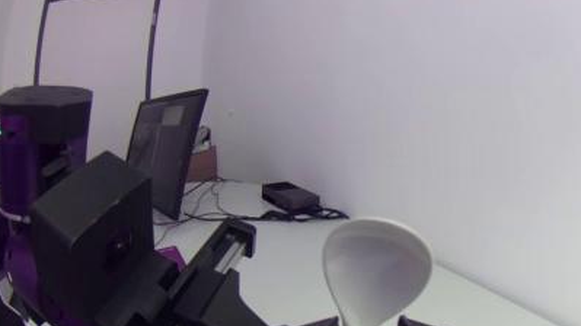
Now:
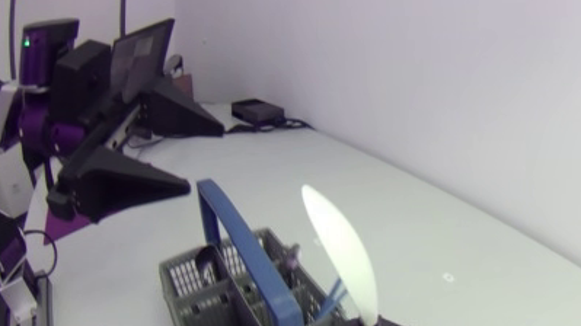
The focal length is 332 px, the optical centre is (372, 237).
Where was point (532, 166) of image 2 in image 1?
out of view
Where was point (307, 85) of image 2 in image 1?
[346, 172]
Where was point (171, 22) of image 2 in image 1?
[204, 93]
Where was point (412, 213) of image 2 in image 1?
[472, 322]
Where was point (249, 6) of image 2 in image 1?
[281, 81]
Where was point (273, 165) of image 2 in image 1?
[314, 263]
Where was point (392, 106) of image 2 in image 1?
[441, 202]
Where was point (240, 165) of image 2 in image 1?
[279, 261]
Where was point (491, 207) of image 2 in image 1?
[546, 309]
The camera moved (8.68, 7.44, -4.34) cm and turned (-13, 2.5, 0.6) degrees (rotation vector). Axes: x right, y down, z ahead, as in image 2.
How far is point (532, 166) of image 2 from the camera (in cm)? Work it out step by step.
In image 1: out of view, so can't triangulate
Estimated depth ≈ 64.0 cm
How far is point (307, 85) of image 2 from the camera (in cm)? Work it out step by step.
In image 1: (346, 172)
Lens distortion: too large to triangulate
Estimated depth ≈ 105.5 cm
